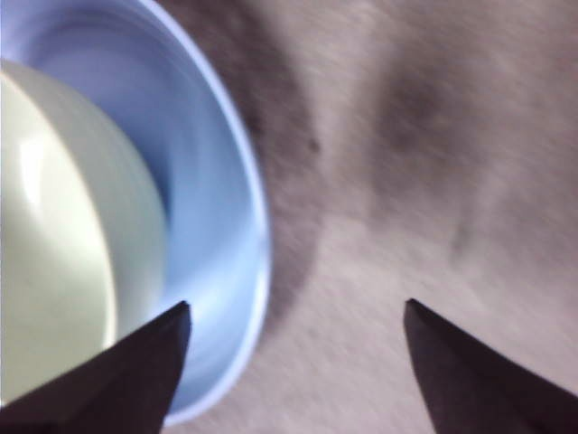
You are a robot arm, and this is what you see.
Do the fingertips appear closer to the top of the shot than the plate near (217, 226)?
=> No.
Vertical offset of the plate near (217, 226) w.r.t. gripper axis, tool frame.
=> I'd say 0.5 cm up.
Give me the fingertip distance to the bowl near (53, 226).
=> About 15.2 cm.
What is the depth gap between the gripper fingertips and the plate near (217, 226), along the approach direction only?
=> Estimated 5.7 cm.
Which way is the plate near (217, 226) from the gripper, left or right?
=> For the plate near (217, 226), it's left.
